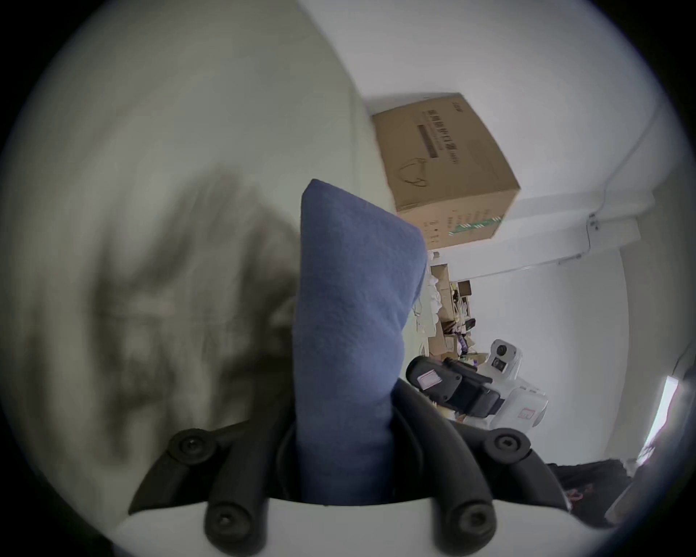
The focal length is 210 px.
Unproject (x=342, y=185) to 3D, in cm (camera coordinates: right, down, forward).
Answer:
(-0.7, -11.9, 24.4)

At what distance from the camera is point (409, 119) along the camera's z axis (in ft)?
2.432

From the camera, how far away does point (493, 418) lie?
16.5 centimetres

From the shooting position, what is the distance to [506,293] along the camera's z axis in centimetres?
262.9

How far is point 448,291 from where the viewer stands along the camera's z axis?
1.679 metres

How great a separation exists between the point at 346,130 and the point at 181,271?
372 millimetres

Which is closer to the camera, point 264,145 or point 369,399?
point 369,399

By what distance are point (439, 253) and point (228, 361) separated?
3065 mm

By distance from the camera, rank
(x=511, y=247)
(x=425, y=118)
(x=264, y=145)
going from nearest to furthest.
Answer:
(x=264, y=145) < (x=425, y=118) < (x=511, y=247)

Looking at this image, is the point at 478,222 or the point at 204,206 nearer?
the point at 204,206

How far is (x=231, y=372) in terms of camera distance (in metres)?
0.076

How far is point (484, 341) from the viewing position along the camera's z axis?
8.737ft

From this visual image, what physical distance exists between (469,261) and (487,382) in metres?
3.015

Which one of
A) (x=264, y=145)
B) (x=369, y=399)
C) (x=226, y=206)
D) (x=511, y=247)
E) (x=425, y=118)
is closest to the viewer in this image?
(x=369, y=399)

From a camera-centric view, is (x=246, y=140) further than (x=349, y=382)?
Yes

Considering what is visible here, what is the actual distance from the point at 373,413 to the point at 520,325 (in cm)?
368.2

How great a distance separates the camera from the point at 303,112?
17.4 cm

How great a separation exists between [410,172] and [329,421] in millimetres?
830

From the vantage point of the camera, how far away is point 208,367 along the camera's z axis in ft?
0.218

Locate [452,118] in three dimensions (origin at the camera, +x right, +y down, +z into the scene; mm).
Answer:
(464, -716, 654)

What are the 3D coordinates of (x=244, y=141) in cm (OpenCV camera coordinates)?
(-6.4, -8.5, 9.8)

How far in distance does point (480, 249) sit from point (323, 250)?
10.649 feet

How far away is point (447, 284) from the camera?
169.1cm
